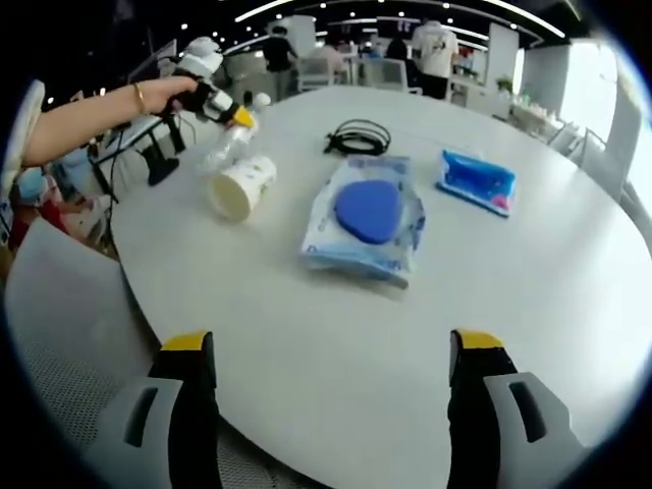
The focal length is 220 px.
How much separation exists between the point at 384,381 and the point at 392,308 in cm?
6.5

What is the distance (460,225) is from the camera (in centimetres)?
23.5

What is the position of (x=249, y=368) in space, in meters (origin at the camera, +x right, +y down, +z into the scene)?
(-0.066, 0.104, 0.147)

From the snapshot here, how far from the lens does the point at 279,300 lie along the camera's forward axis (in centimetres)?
18.9

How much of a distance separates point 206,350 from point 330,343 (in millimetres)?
107

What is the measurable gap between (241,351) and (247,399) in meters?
0.043

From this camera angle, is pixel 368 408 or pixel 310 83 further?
pixel 310 83

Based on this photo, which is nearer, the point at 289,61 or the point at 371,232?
the point at 371,232

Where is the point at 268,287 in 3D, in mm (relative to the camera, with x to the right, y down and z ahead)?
(-59, 45, 198)

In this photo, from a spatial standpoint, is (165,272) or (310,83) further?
(310,83)

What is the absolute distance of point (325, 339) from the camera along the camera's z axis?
0.534 feet

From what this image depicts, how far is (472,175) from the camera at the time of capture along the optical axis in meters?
0.270

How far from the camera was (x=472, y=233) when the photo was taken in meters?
0.225

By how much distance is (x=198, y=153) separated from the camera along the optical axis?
45.5 centimetres

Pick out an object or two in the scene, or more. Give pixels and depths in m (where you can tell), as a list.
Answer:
- blue tissue pack [476, 179]: 0.269 m
- clear packet [364, 217]
- round white table [428, 336]: 0.155 m
- paper cup [241, 186]: 0.222 m
- coiled black cable [359, 136]

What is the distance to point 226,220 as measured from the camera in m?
0.266

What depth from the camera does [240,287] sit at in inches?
7.82

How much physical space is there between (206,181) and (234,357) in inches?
12.59
